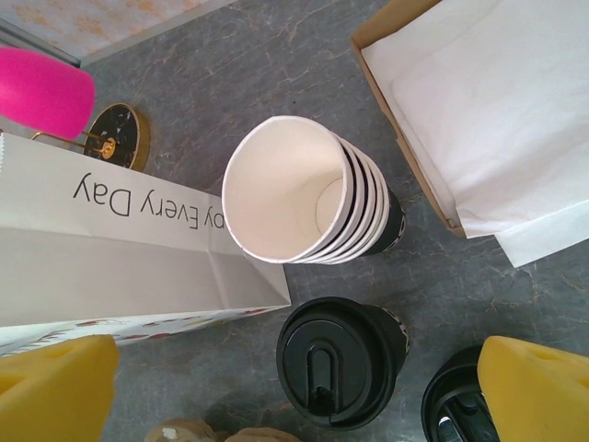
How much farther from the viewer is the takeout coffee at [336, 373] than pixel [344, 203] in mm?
about 44 mm

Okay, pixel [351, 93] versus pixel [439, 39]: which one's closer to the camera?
pixel [439, 39]

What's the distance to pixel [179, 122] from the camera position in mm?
about 539 mm

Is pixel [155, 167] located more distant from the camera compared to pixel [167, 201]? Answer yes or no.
yes

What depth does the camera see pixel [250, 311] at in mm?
about 387 mm

